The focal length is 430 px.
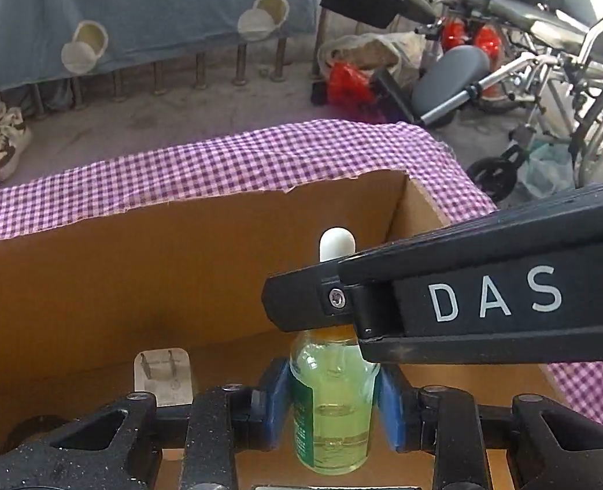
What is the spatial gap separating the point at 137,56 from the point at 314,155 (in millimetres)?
1050

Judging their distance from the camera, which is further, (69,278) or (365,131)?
(365,131)

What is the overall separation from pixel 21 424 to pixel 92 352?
0.06 m

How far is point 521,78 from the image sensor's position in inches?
31.99

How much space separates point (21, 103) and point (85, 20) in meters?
0.34

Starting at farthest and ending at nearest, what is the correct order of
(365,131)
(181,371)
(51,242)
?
(365,131) → (181,371) → (51,242)

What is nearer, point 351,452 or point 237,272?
point 351,452

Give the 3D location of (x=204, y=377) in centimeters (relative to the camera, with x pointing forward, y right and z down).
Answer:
(22.3, -5.3, 7.1)

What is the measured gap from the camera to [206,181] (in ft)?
1.11

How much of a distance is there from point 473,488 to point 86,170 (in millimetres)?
370

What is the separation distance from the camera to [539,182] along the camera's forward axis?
99.5cm

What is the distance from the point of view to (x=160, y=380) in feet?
0.57

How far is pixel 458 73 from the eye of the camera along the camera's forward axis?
812mm

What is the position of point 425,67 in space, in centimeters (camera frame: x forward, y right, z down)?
(115.8, 35.1, -52.2)

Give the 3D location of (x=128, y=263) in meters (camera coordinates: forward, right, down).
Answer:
(0.175, -0.074, 0.007)

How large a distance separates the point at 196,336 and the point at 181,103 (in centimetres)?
119.3

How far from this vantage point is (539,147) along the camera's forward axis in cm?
100.5

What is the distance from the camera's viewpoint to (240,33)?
1.22 meters

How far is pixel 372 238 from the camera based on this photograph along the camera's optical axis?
0.705ft

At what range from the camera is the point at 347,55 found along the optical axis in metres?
1.29

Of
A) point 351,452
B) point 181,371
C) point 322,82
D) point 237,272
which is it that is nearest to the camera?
point 351,452

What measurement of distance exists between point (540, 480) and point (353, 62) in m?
1.40

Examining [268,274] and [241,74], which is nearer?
[268,274]
